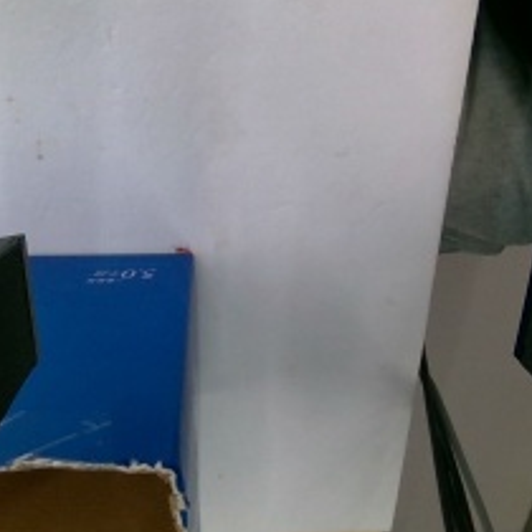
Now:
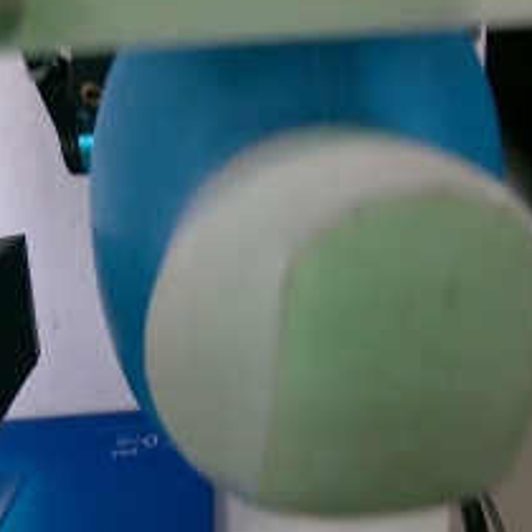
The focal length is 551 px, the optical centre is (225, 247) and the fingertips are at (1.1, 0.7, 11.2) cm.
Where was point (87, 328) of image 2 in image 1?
[74, 162]
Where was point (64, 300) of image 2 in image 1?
[50, 130]
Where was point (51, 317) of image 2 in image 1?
[36, 149]
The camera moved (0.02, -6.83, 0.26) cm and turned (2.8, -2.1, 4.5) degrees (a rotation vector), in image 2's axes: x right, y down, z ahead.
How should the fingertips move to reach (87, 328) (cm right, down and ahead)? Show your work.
In image 1: (74, 162)
Lens distortion: small
With the camera's turn undone = (74, 162) rotated by (-2.8, 2.1, -4.5) degrees = (91, 201)
Shift in y = 201 - 328 = -127 px
Pixels from centre = 201 - 247 = -46 px
Depth = (focal length * move down - pixels from centre * move ahead) / shift = (551 * (-6.83) - (-46) * 0.26) / (-127) = (-3763.33 - (-11.96)) / (-127) = -3751.37 / (-127) = 29.5 cm
Right of the camera = (x - centre x) * depth / focal length = (87 - 225) * 29.5 / 551 = -7.4 cm
Down from the camera = (y - centre y) * depth / focal length = (328 - 247) * 29.5 / 551 = 4.3 cm
Offset = (right, down, depth) - fingertips = (-7.4, 4.3, 29.5) - (1.1, 0.7, 11.2) = (-8.5, 3.6, 18.3) cm
Between the fingers? no
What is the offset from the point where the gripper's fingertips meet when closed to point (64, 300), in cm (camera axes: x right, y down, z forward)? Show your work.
In image 1: (50, 130)
Lens distortion: small
With the camera's turn undone = (50, 130) rotated by (-2.8, 2.1, -4.5) degrees = (66, 172)
Shift in y = 172 - 300 = -128 px
Pixels from centre = 172 - 247 = -75 px
Depth = (focal length * move down - pixels from centre * move ahead) / shift = (551 * (-6.83) - (-75) * 0.26) / (-128) = (-3763.33 - (-19.5)) / (-128) = -3743.83 / (-128) = 29.2 cm
Right of the camera = (x - centre x) * depth / focal length = (64 - 225) * 29.2 / 551 = -8.5 cm
Down from the camera = (y - centre y) * depth / focal length = (300 - 247) * 29.2 / 551 = 2.8 cm
Offset = (right, down, depth) - fingertips = (-8.5, 2.8, 29.2) - (1.1, 0.7, 11.2) = (-9.6, 2.1, 18.0) cm
Between the fingers? no
